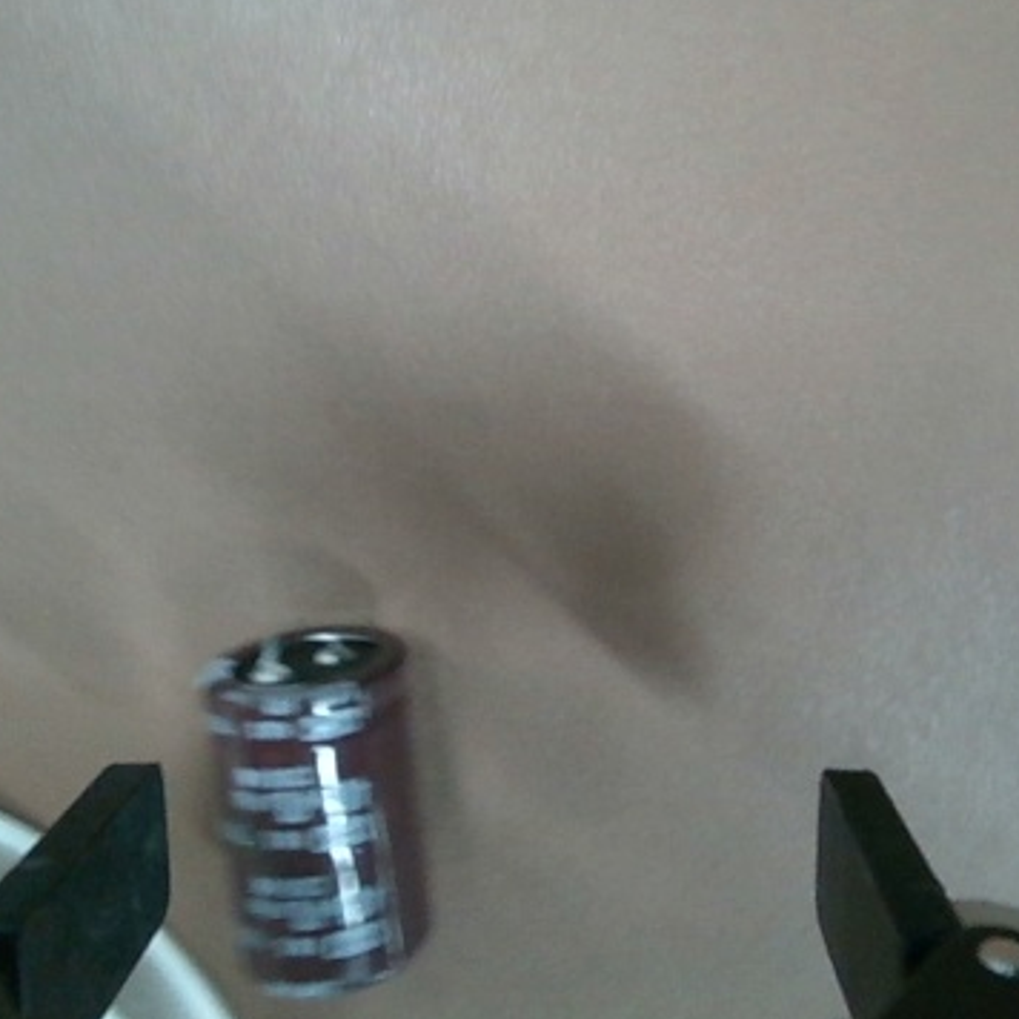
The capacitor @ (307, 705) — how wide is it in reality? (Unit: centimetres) 2.7 centimetres.
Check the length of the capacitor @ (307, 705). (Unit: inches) 2.0 inches.
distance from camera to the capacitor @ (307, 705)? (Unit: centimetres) 15.3 centimetres.
